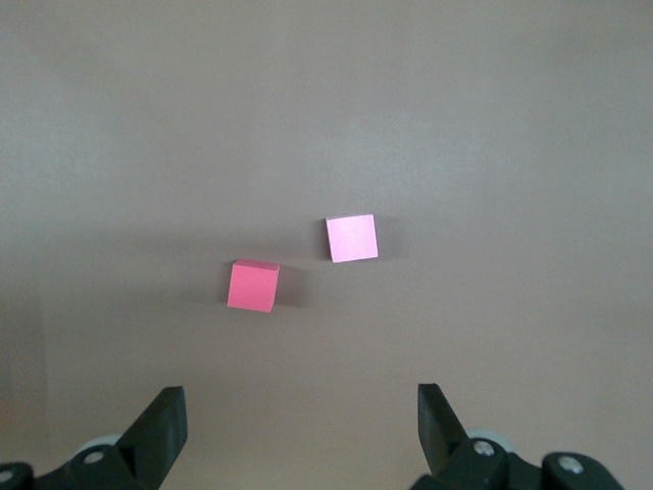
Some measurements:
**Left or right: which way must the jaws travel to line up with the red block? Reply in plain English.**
Left, judging by the image.

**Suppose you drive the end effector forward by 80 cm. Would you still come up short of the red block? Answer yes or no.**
No

